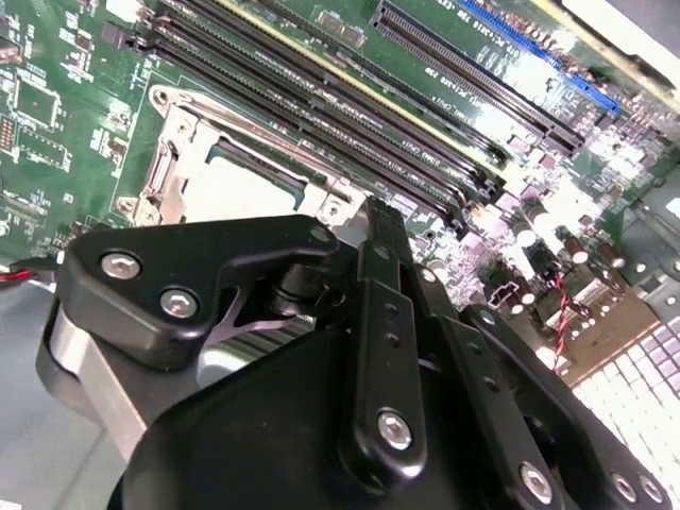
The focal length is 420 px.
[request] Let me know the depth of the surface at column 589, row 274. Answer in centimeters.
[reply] 18.3 centimeters
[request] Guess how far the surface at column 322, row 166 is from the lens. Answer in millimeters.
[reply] 174 millimeters
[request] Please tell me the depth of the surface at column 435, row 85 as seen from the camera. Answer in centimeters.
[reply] 15.4 centimeters
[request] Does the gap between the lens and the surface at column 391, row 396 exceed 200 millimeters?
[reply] No
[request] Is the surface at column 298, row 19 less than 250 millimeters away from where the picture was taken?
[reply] Yes
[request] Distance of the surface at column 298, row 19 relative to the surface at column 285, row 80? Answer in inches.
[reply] 0.8 inches
